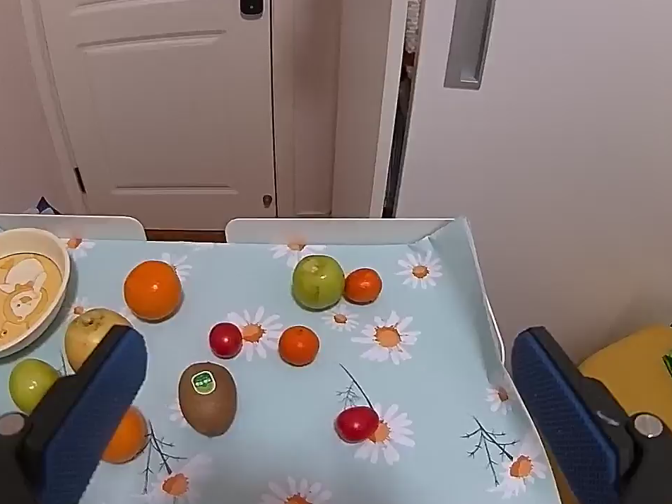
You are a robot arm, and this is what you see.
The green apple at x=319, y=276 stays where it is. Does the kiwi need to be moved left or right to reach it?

Right

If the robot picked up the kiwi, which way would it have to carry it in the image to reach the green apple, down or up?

Up

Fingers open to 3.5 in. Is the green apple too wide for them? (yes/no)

No

